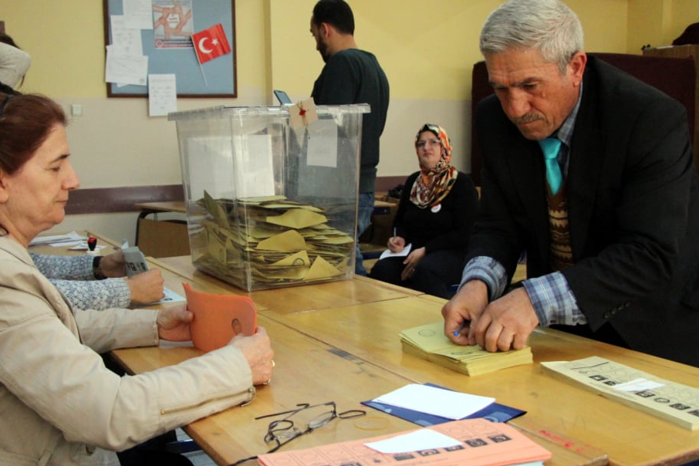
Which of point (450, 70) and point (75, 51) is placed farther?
point (450, 70)

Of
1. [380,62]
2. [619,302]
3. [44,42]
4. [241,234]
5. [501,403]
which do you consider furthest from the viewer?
[380,62]

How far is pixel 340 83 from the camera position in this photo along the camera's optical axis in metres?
3.23

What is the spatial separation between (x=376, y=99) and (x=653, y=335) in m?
2.04

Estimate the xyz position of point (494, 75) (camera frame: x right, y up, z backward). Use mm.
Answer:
(280, 306, -1499)

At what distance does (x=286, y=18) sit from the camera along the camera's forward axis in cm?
583

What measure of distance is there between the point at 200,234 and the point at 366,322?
82 cm

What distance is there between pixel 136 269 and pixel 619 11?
712cm

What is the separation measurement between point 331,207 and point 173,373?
3.48 feet

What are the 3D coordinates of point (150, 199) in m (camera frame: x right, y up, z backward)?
(-1.50, 0.25, -5.68)

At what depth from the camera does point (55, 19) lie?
520 centimetres

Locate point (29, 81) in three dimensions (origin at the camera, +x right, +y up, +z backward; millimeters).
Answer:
(-2208, 1047, -5174)

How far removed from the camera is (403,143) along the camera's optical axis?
22.2 feet

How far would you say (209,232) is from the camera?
2268mm

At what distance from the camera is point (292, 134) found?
2.12 m

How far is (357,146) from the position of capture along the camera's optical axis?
2.23m

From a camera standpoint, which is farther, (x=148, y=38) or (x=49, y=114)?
(x=148, y=38)

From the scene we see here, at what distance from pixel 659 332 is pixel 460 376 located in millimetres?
478

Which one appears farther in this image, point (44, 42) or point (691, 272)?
point (44, 42)

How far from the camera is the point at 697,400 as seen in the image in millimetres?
1175

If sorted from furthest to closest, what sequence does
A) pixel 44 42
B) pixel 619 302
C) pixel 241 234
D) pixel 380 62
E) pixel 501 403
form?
1. pixel 380 62
2. pixel 44 42
3. pixel 241 234
4. pixel 619 302
5. pixel 501 403

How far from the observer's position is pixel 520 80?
4.82ft

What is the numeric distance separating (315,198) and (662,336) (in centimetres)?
98
